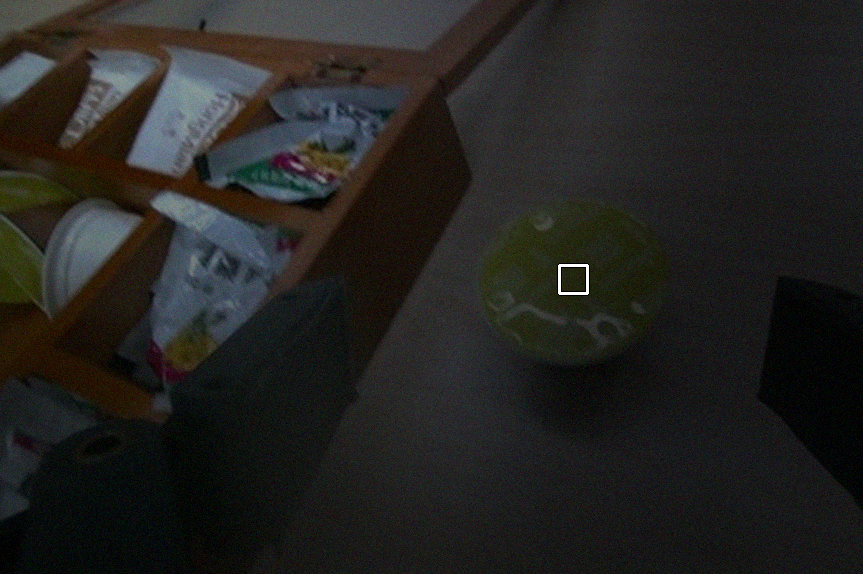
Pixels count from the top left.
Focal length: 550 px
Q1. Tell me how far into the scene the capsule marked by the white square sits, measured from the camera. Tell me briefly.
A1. Somewhere near 14.9 cm.

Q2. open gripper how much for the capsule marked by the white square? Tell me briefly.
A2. I'd say 5.2 cm.

